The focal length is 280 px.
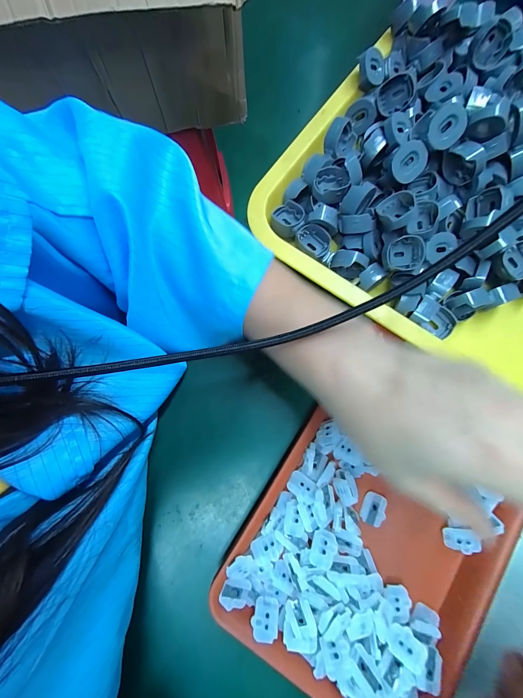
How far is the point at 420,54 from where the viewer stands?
0.249 metres

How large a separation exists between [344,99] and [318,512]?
13.53 inches

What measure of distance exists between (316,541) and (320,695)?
85 millimetres

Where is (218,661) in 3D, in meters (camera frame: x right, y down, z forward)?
(-0.031, 0.229, 0.204)

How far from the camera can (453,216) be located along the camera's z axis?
0.231 meters

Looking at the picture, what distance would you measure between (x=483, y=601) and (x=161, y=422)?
256mm

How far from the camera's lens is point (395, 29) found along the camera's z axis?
0.254 metres

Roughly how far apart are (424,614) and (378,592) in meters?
0.041

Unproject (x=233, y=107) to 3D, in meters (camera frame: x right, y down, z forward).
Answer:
(-0.061, -0.520, 0.599)

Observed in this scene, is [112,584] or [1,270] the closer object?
[1,270]

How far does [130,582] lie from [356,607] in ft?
0.484

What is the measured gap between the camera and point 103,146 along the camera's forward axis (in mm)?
161

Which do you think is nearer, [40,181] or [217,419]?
[40,181]

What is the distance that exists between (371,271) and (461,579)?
23.1cm

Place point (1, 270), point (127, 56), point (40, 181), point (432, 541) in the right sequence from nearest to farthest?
point (1, 270)
point (40, 181)
point (432, 541)
point (127, 56)

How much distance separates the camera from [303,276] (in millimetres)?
216

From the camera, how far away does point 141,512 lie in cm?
19.4

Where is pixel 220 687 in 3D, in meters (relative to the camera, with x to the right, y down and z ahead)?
(-0.029, 0.240, 0.197)

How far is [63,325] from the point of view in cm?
14.4

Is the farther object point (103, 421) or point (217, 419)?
point (217, 419)

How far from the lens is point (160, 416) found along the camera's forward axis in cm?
22.9

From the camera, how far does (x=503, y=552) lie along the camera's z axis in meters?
0.188

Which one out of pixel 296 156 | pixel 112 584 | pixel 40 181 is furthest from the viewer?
pixel 296 156
